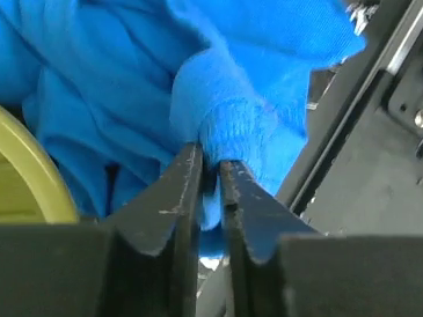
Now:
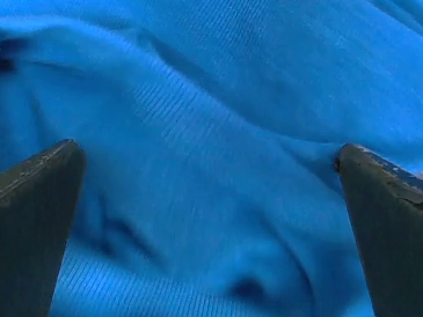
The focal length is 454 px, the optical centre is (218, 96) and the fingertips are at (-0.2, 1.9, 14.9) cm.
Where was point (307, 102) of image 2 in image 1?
[274, 32]
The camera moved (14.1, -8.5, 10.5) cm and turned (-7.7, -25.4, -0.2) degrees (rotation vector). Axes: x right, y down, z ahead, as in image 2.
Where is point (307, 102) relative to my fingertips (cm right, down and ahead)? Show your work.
Same point in image 1: (274, 32)
Lens distortion: small
Without the rotation = (274, 32) rotated by (7.7, 25.4, 0.2) degrees = (513, -50)
Parallax in x = 513 − 307 = 206 px
Pixels from centre = 513 − 218 = 295 px
Depth = (focal length × move right − pixels from centre × move ahead) / parallax = (454 × 14.1 − 295 × 10.5) / 206 = (6401.4 − 3097.5) / 206 = 3303.9 / 206 = 16.0 cm
Right of the camera = (x − centre x) × depth / focal length = (307 − 218) × 16.0 / 454 = 3.1 cm
Down from the camera = (y − centre y) × depth / focal length = (102 − 96) × 16.0 / 454 = 0.2 cm
Offset = (right, down, depth) − fingertips = (3.1, 0.2, 16.0) − (-0.2, 1.9, 14.9) = (3.3, -1.7, 1.1) cm
Between the fingers? no
